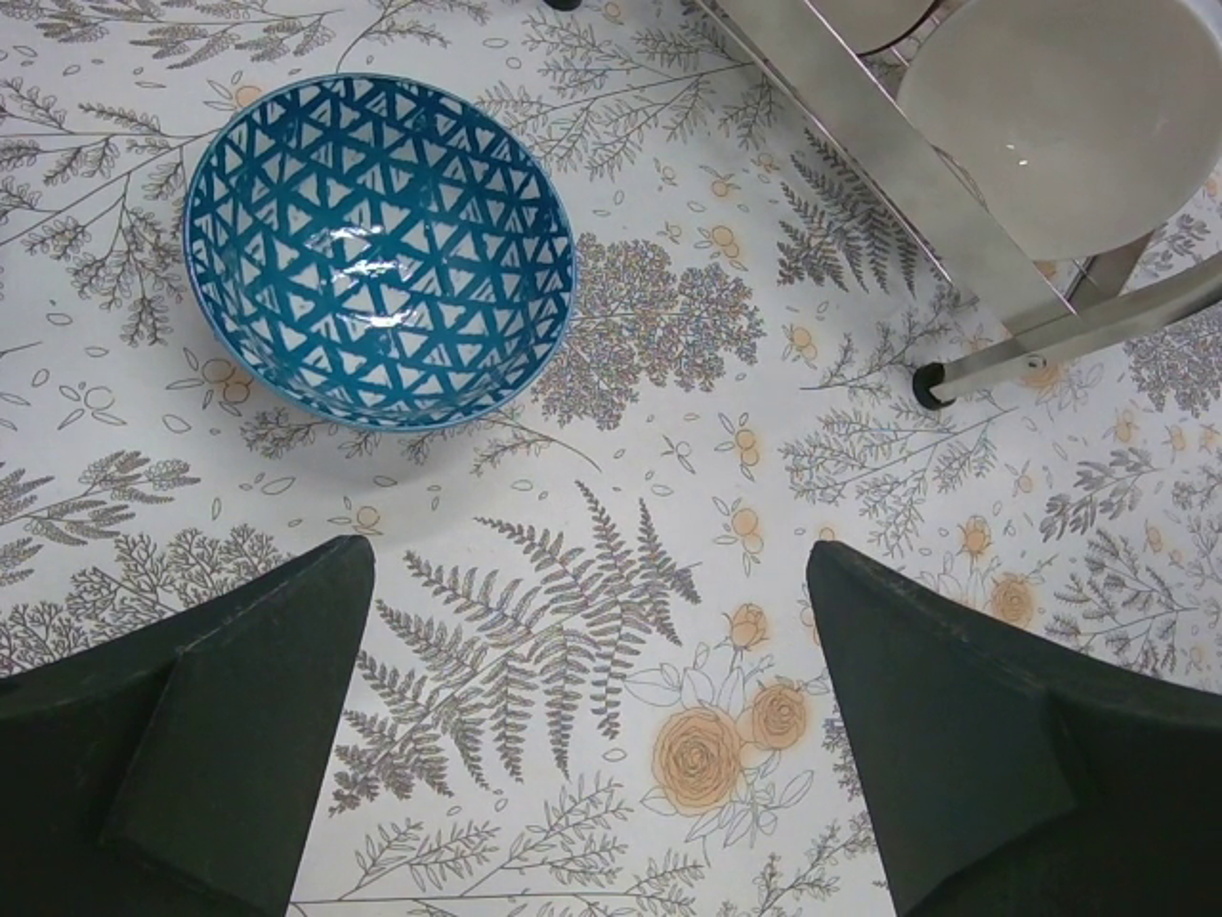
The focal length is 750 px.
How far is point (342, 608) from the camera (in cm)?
13.4
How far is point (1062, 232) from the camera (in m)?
0.320
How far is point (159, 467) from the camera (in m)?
0.247
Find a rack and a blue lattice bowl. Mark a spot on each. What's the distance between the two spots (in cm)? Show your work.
Rack: pixel (1079, 316), depth ≈ 30.2 cm
Blue lattice bowl: pixel (379, 243), depth ≈ 27.5 cm
Difference across the image ≈ 27.8 cm
Depth difference = 30.2 − 27.5 = 2.7 cm
Straight-line distance = √(difference across the image² + depth difference²) = √(27.8² + 2.7²) = 27.9 cm
